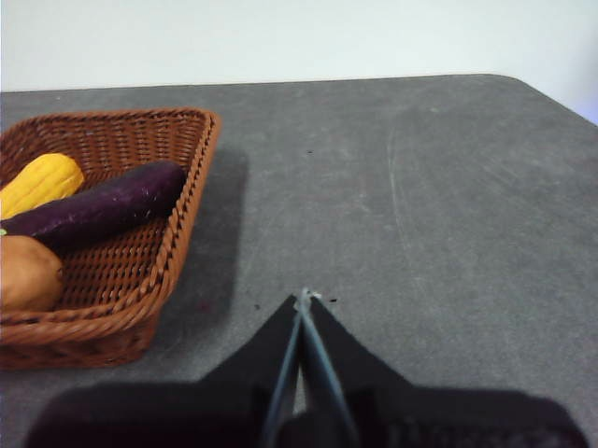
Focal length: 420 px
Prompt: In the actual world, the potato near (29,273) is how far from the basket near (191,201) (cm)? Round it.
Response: I'd say 10 centimeters.

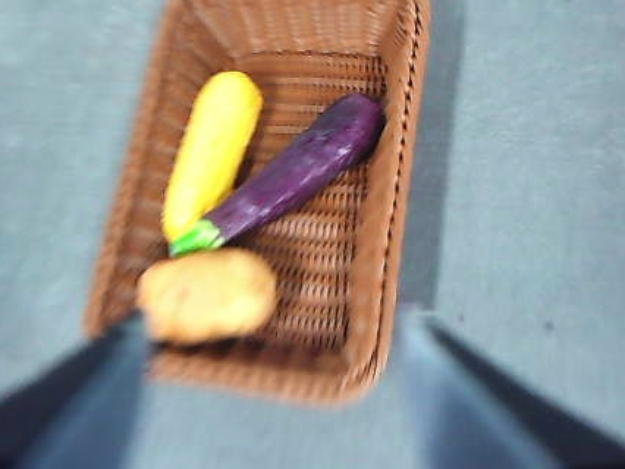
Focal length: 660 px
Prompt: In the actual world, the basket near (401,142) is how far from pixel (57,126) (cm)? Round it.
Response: I'd say 30 centimeters.

